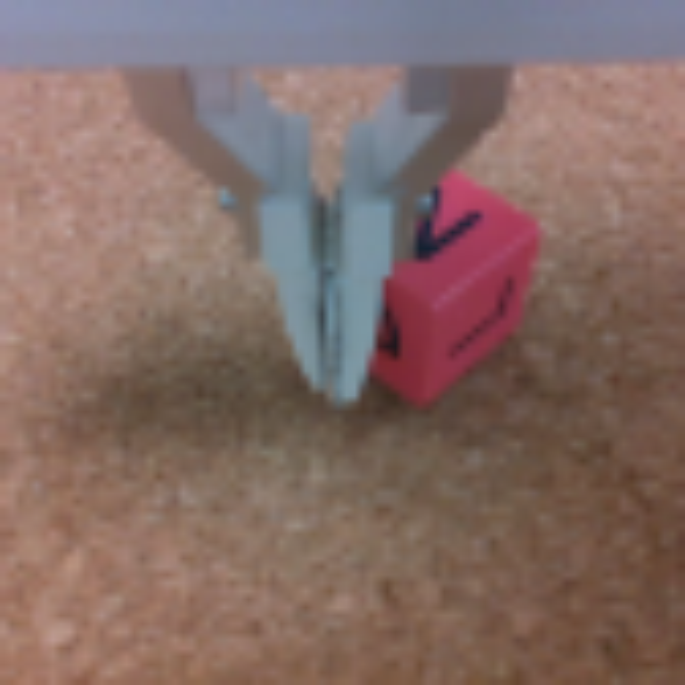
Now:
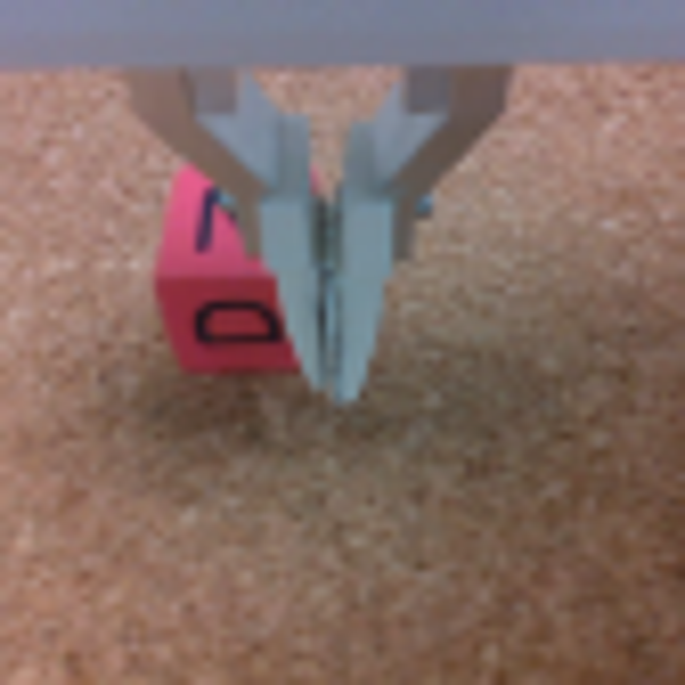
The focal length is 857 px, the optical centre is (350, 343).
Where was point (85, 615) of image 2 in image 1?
[391, 547]
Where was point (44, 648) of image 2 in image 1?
[357, 576]
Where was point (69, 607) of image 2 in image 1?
[373, 539]
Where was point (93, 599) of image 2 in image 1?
[396, 532]
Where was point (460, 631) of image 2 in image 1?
out of view
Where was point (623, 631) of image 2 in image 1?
out of view
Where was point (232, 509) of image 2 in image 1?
[517, 452]
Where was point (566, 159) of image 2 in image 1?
out of view
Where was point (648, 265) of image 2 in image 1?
out of view
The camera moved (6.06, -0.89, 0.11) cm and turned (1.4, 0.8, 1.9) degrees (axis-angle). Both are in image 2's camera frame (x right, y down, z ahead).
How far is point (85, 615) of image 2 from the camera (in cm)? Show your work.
In image 1: (391, 547)
Lens distortion: small
With the camera's turn undone = (391, 547) rotated by (-1.4, -0.8, -1.9) degrees = (386, 568)
Disparity in x = 386 - 85 = 301 px
Pixels from centre = 386 - 350 = 36 px
Depth = (focal length × move right - pixels from centre × move ahead) / disparity = (857 × 6.06 - 36 × 0.11) / 301 = (5193.42 - 3.96) / 301 = 5189.46 / 301 = 17.2 cm
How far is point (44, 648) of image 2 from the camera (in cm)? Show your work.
In image 1: (357, 576)
Lens distortion: small
With the camera's turn undone = (357, 576) rotated by (-1.4, -0.8, -1.9) degrees = (353, 598)
Disparity in x = 353 - 44 = 309 px
Pixels from centre = 353 - 350 = 3 px
Depth = (focal length × move right - pixels from centre × move ahead) / disparity = (857 × 6.06 - 3 × 0.11) / 309 = (5193.42 - 0.33) / 309 = 5193.09 / 309 = 16.8 cm
